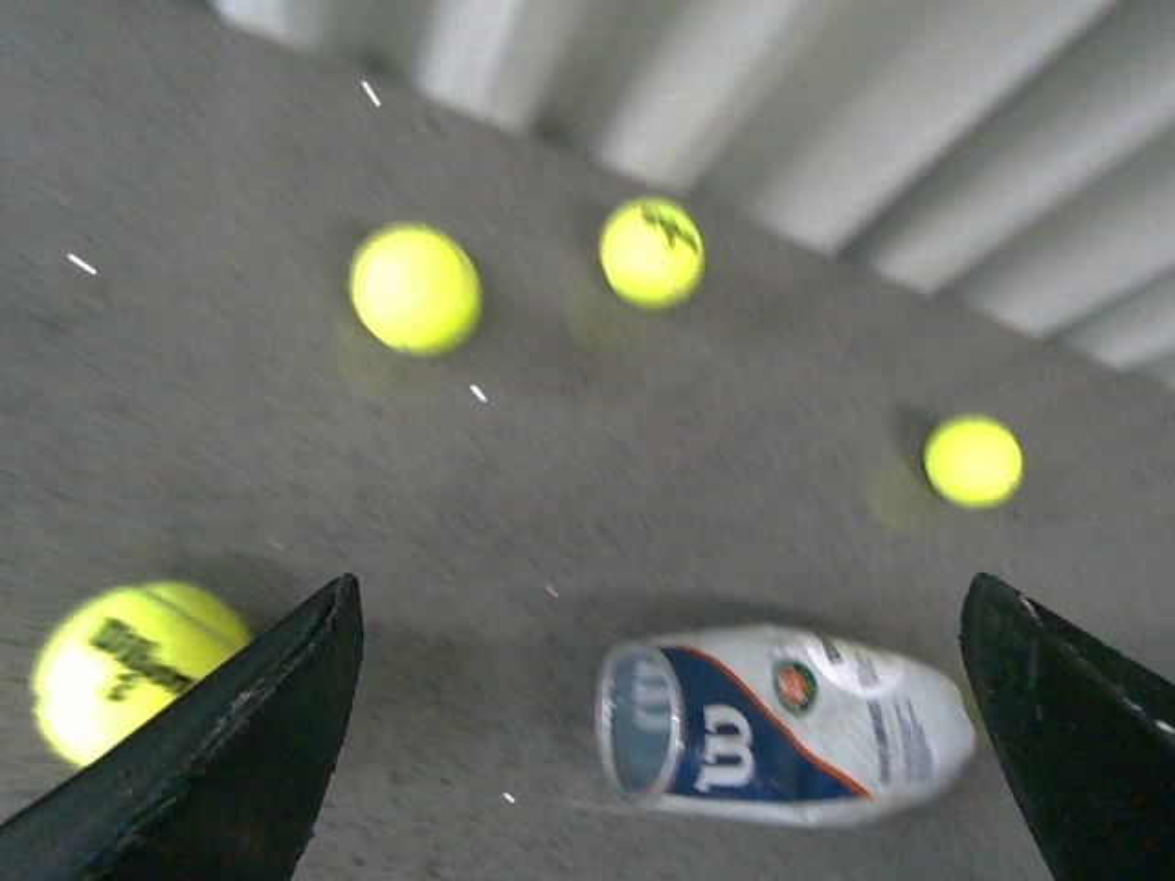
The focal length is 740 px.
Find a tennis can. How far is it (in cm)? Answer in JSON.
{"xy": [786, 724], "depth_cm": 33.9}
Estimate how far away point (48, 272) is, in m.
0.35
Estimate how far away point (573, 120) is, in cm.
54.3
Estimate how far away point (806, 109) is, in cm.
51.9
